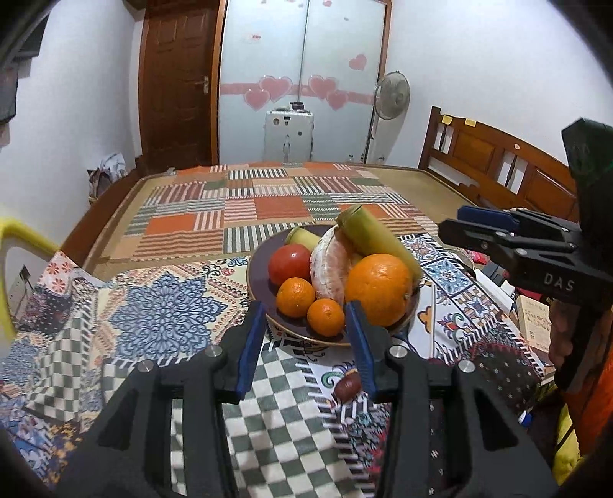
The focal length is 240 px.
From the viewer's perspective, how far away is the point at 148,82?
62.35 inches

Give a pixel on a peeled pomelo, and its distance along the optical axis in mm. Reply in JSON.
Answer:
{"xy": [329, 265], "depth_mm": 219}

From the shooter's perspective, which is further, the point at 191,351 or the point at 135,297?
the point at 135,297

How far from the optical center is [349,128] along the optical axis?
2037 mm

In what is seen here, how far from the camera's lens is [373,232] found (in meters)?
0.227

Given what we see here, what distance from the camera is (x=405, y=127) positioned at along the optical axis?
5.602ft

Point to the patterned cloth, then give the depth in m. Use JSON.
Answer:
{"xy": [164, 317], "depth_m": 0.211}

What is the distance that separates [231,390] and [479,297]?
33.7 centimetres

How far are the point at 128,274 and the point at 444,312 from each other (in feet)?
1.357

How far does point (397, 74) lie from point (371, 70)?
517 millimetres

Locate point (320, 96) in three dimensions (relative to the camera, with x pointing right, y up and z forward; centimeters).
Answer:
(11.7, 133.8, 179.0)

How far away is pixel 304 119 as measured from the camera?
1.536 metres

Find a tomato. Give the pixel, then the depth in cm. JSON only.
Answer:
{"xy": [289, 263], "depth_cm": 22.8}

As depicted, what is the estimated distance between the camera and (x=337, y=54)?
1.566 metres

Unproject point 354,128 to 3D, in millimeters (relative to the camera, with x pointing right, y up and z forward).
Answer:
(453, 1142, 2046)

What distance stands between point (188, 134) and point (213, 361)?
2.695 meters

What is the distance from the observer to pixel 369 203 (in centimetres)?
93.3

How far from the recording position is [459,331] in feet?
0.724

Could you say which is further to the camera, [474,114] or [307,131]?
[307,131]

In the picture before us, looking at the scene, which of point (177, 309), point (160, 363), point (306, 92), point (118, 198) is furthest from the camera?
point (306, 92)
